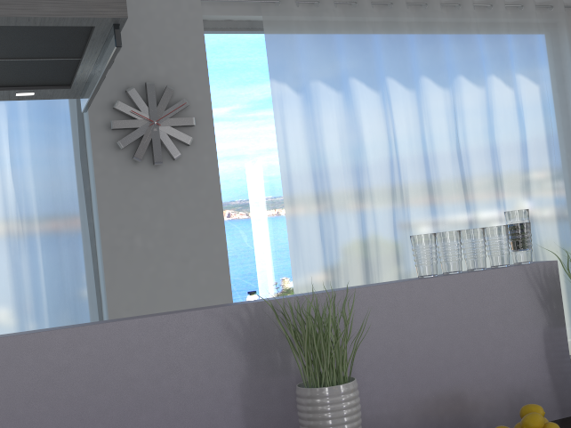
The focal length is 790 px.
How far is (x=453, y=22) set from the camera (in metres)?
5.74

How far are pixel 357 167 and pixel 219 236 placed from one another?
110 cm

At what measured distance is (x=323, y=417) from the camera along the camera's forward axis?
5.84ft

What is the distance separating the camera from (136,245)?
15.5 ft

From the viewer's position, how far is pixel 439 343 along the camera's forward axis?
6.92 ft

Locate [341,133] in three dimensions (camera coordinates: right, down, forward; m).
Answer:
(0.37, -0.54, 5.29)

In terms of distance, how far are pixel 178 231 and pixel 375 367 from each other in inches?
115

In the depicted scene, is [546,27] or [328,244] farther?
[546,27]

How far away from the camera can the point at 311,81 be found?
5301mm

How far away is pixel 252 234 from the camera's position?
207 inches

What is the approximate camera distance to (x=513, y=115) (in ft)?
19.0

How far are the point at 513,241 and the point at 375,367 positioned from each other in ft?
1.90

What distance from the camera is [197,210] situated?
4862mm

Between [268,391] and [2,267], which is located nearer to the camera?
[268,391]

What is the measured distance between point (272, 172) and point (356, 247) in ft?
2.50

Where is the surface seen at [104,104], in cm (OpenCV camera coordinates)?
(-107, -65, 472)

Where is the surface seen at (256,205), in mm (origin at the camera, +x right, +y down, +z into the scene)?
(-192, -54, 5285)

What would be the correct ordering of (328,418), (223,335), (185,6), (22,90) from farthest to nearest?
(185,6)
(22,90)
(223,335)
(328,418)

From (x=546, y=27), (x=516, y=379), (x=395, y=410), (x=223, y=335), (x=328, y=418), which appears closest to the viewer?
(x=328, y=418)

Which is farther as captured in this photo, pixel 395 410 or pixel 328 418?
pixel 395 410

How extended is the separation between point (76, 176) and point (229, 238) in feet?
3.50

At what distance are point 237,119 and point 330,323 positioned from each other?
3.62 meters

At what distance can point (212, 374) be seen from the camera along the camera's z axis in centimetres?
189
